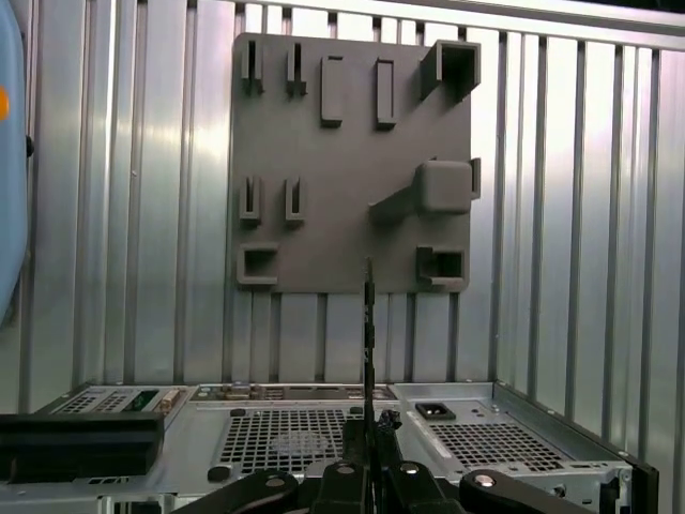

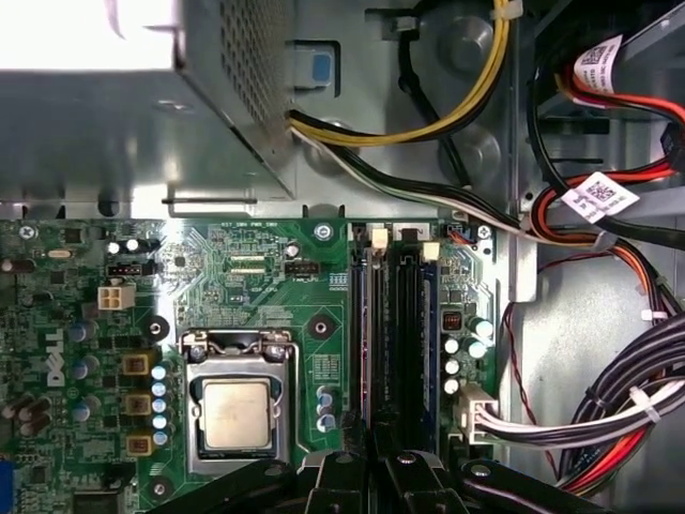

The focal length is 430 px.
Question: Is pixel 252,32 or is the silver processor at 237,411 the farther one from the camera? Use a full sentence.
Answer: Between pixel 252,32 and the silver processor at 237,411, the object deeper in the scene is the silver processor at 237,411.

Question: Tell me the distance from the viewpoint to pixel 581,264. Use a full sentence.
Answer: Pixel 581,264 has a depth from the camera of 210 millimeters.

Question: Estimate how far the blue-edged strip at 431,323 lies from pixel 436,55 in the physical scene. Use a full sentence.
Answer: As the crow flies, pixel 436,55 to the blue-edged strip at 431,323 is 127 millimeters.

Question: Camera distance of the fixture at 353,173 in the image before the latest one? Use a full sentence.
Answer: The depth of the fixture at 353,173 in the image before the latest one is 364 millimeters.

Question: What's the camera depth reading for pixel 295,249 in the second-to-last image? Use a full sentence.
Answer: Measured from the camera, pixel 295,249 in the second-to-last image is 358 millimeters away.

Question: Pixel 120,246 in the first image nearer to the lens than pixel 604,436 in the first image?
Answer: Yep.

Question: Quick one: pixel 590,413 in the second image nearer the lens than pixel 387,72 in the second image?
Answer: Yep.

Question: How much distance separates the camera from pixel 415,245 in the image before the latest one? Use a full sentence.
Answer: Seen from the camera, pixel 415,245 in the image before the latest one lies at a depth of 372 millimeters.

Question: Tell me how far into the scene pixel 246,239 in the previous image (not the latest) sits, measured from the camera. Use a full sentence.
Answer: Pixel 246,239 in the previous image (not the latest) sits 352 millimeters from the camera.

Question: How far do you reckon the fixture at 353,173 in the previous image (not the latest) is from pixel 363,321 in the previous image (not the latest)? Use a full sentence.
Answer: The distance of the fixture at 353,173 in the previous image (not the latest) from pixel 363,321 in the previous image (not the latest) is about 129 millimeters.

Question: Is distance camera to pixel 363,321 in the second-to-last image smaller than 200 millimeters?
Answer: Nope.

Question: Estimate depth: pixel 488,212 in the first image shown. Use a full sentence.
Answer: The camera is separated from pixel 488,212 in the first image shown by 385 millimeters.

